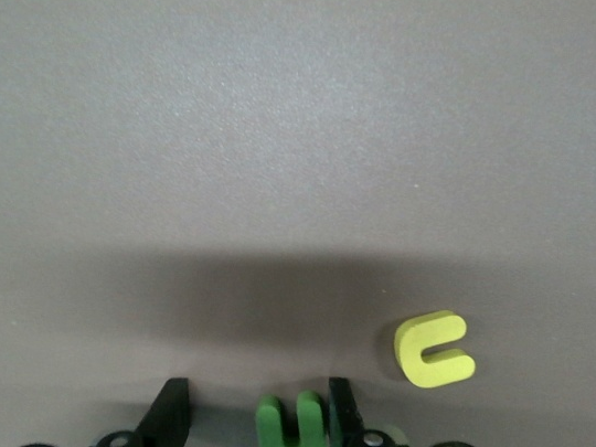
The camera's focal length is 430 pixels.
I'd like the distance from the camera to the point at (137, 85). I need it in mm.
About 142 millimetres.

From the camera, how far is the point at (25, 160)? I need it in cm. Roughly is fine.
About 14 centimetres.

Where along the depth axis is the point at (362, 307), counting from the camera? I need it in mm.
About 148 millimetres.

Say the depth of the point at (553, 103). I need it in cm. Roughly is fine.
About 15 centimetres.

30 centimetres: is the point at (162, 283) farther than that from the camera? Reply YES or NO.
NO.

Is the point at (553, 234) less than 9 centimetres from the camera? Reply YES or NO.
NO.

